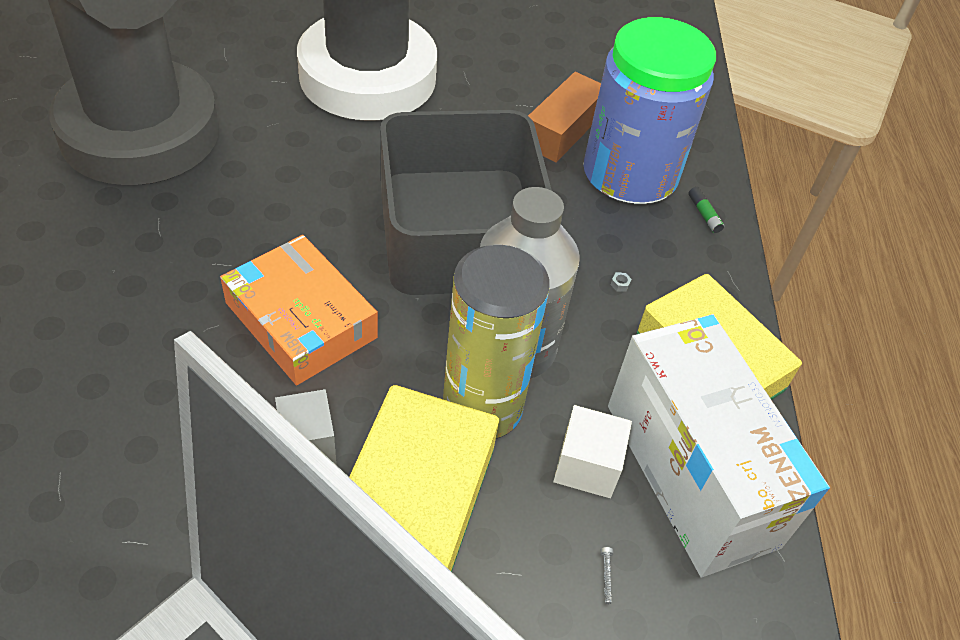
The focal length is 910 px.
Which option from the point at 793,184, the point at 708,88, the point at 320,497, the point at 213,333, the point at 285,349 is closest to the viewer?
the point at 320,497

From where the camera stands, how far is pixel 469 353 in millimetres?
516

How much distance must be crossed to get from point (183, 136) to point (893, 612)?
1402 mm

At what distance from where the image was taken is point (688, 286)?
0.64m

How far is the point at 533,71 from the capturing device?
0.84 m

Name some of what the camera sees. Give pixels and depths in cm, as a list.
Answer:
- can (495,331): 49.3 cm
- box (300,308): 60.3 cm

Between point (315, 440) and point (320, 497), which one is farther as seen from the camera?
point (315, 440)

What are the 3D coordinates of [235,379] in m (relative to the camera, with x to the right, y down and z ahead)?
(-0.097, 0.024, 0.360)

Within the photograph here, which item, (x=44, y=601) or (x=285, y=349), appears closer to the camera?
(x=44, y=601)

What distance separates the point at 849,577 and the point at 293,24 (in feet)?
4.27

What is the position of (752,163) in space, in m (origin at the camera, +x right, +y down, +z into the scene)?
(0.671, -0.385, 2.234)

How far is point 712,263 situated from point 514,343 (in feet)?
0.85

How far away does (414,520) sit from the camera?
0.50m

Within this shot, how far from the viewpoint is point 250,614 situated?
464mm

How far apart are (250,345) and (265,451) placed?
10.70 inches

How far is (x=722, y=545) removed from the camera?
50.4cm

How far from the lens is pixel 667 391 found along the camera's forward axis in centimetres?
52.4

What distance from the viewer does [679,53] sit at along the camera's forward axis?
0.65 m
